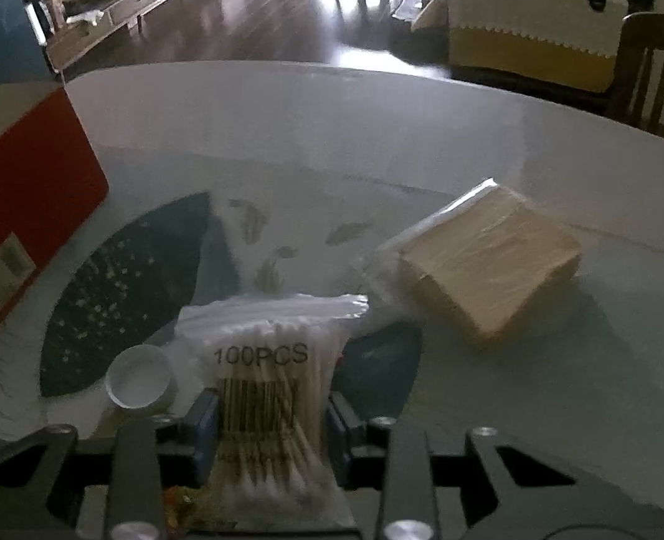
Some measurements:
The range from the camera to the spot at pixel (31, 30) is 174 cm.
Measured point to point, the spot at pixel (31, 30) and the spot at pixel (337, 86) are 220 cm apart.
Along the optical axis, the spot at pixel (265, 130) is offset behind the spot at pixel (402, 304) by 13 cm.
